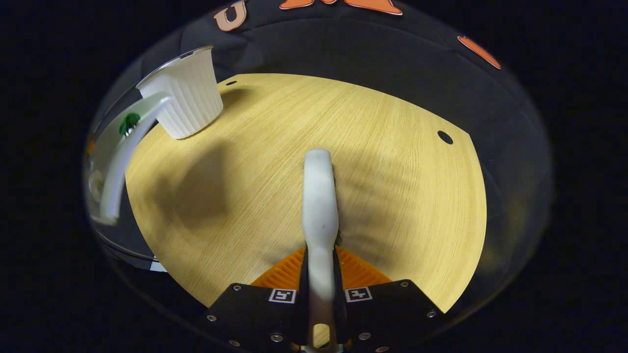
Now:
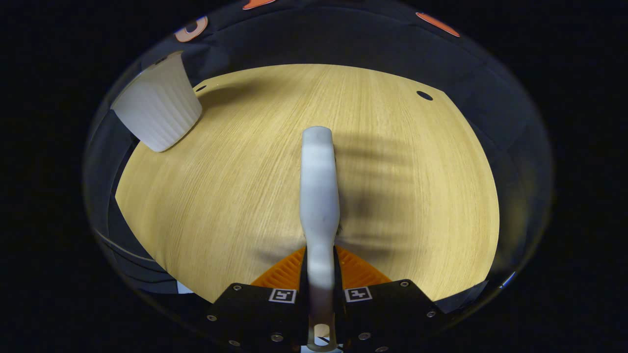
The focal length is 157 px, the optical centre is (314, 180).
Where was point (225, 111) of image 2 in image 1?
[244, 115]
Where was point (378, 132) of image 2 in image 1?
[375, 166]
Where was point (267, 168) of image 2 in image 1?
[260, 181]
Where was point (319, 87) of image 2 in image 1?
[336, 109]
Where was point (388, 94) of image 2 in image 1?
[403, 127]
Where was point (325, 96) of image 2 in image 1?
[338, 120]
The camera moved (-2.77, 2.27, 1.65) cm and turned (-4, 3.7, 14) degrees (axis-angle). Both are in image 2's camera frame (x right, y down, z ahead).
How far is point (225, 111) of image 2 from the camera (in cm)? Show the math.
Same point in image 1: (244, 115)
Lens distortion: too large to triangulate
Estimated depth ~ 25.7 cm
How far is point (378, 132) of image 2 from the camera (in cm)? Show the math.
Same point in image 1: (375, 166)
Lens distortion: too large to triangulate
Estimated depth ~ 20.9 cm
